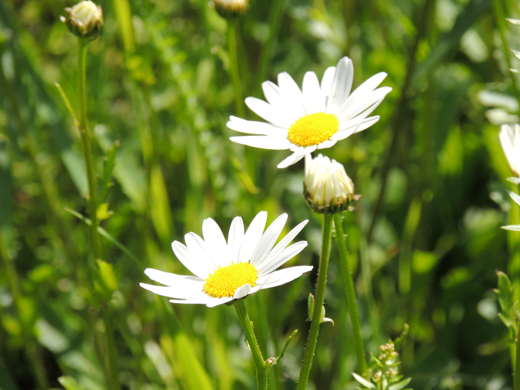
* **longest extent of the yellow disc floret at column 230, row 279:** 0.014 m
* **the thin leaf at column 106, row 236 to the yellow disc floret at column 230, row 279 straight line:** 0.052 m
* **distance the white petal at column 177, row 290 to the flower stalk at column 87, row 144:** 0.051 m
